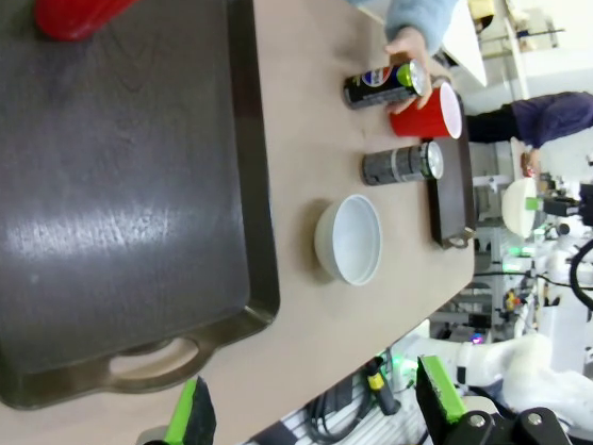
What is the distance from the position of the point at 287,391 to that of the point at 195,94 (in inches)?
13.84

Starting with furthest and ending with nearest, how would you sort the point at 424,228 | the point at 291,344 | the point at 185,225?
the point at 424,228, the point at 291,344, the point at 185,225

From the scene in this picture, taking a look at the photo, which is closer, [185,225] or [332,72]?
[185,225]

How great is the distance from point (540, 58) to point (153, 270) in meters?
2.951

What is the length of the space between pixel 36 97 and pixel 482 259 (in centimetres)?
227.5

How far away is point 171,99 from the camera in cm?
33.1

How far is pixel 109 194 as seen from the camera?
285mm

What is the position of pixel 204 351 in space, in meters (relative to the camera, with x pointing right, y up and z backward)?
(-0.084, -0.119, -0.335)

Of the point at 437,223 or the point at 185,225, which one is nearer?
the point at 185,225

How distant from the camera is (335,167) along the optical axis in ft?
1.674

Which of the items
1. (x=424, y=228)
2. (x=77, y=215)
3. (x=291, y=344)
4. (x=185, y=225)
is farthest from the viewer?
(x=424, y=228)

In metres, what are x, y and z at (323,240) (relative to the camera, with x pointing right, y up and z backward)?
(0.031, -0.021, -0.454)

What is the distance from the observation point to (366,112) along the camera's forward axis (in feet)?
1.873

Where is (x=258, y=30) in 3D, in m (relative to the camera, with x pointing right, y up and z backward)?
(-0.044, 0.223, -0.410)

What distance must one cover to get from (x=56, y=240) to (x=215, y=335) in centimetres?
17.6

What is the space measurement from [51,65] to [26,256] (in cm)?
14.7

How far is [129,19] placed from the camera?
29.2cm

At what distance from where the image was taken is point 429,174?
512 mm

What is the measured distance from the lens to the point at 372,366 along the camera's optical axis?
0.821 meters

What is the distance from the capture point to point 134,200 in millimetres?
304

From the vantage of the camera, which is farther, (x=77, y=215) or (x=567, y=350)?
(x=567, y=350)

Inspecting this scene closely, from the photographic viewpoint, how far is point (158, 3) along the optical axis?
313mm

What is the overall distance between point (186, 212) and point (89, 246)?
99mm
